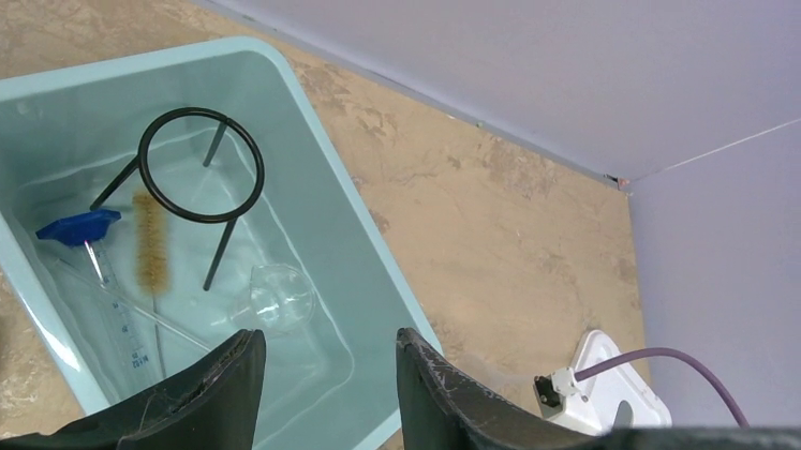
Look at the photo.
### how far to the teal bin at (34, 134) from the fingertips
About 24.7 centimetres

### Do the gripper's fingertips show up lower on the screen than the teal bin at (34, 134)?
Yes

